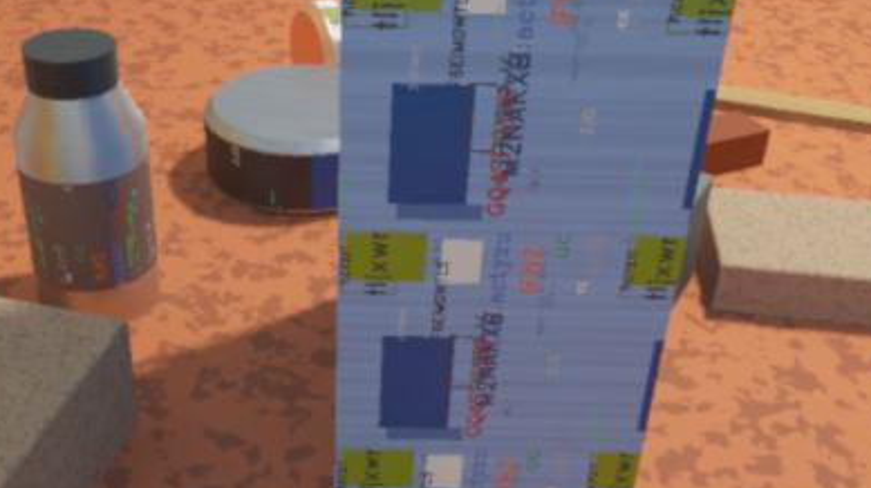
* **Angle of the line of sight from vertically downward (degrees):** 58 degrees
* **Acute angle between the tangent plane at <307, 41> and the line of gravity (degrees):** 1 degree
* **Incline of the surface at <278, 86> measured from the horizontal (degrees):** 0 degrees
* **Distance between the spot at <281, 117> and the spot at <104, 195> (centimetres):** 11.1 centimeters
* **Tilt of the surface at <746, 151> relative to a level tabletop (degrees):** 90 degrees
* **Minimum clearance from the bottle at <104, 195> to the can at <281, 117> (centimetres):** 5.4 centimeters
